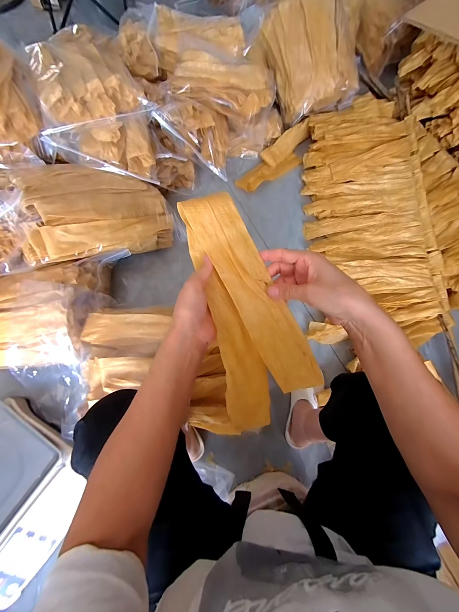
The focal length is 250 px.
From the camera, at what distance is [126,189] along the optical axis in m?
0.77

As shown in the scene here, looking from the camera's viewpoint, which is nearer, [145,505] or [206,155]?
[145,505]

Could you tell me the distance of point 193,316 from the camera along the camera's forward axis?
0.31 metres

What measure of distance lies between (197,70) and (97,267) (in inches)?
30.66

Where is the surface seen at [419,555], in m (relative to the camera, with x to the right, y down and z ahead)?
(0.259, 0.340, 0.347)

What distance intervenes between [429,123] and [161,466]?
4.742 feet

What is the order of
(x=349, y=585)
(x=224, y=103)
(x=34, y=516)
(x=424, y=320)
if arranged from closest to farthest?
(x=349, y=585), (x=34, y=516), (x=424, y=320), (x=224, y=103)

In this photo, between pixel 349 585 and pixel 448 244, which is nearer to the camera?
pixel 349 585

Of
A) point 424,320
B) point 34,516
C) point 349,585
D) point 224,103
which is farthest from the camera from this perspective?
point 224,103

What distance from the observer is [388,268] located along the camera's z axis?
2.737 ft

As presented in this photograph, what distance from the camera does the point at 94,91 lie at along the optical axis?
0.73 m

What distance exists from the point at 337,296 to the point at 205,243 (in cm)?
17.3

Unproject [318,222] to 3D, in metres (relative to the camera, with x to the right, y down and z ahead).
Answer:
(0.333, -0.314, 0.953)

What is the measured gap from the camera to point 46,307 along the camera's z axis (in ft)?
2.05

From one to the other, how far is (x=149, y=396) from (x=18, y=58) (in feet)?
3.62

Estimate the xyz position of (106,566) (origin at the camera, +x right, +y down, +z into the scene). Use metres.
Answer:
(-0.110, 0.234, 0.229)

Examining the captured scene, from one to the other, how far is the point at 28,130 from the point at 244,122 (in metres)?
0.71

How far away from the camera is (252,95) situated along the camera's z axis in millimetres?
923

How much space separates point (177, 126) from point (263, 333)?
87.7cm

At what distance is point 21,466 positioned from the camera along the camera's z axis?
590mm

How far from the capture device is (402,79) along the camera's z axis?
1.07 meters

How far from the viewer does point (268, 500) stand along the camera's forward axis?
0.52 meters

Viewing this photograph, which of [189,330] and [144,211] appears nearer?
[189,330]
